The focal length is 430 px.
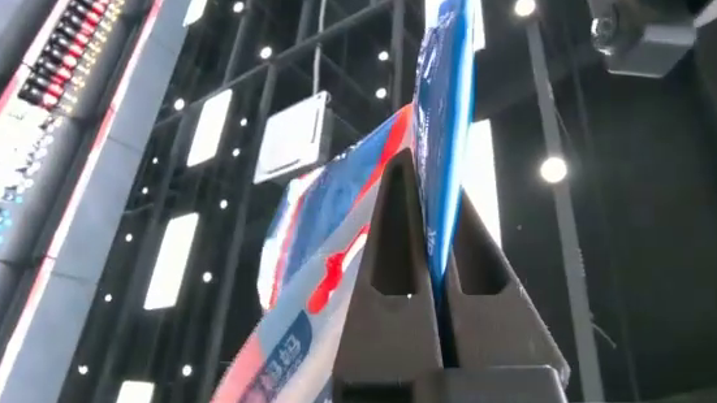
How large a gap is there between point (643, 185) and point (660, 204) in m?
0.17

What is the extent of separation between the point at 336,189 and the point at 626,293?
123.99 inches

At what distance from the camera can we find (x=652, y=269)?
105.22 inches

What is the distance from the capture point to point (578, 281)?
2651 millimetres

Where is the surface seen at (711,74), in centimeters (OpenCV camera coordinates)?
(255.7, -92.0, 292.1)

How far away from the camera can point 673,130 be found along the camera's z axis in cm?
288.1

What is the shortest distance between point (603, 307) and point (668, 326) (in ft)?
1.21

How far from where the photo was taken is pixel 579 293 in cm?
262.2

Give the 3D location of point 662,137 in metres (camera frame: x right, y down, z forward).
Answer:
(2.163, -0.458, 2.897)

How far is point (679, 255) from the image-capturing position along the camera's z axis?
2632 millimetres

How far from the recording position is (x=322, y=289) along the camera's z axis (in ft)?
0.39

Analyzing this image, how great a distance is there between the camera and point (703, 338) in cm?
244.5

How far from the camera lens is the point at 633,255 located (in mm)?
2738

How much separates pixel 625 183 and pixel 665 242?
465 millimetres

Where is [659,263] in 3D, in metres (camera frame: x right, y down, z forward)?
(1.948, 0.401, 2.670)

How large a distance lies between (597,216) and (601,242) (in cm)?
18.9

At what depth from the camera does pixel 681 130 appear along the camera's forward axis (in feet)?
9.38
